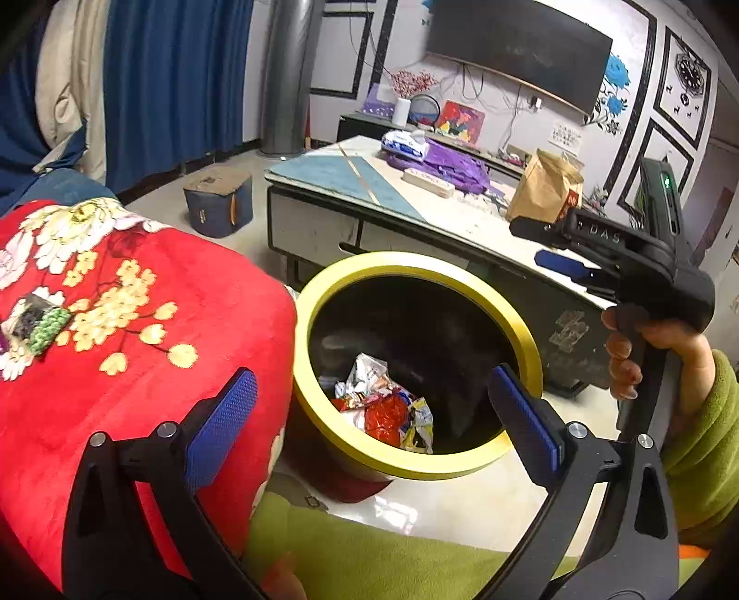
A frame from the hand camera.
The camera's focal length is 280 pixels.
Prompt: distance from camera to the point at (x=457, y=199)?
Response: I'd say 0.793 m.

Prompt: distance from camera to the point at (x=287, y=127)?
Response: I'd say 1.881 m.

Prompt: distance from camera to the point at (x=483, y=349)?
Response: I'd say 0.351 m.

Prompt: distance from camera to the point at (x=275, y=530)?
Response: I'd say 0.165 m.

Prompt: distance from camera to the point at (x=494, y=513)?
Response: I'd say 0.523 m.

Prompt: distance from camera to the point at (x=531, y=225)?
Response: I'd say 0.191 m.

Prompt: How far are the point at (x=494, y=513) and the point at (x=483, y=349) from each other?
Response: About 0.558 m.

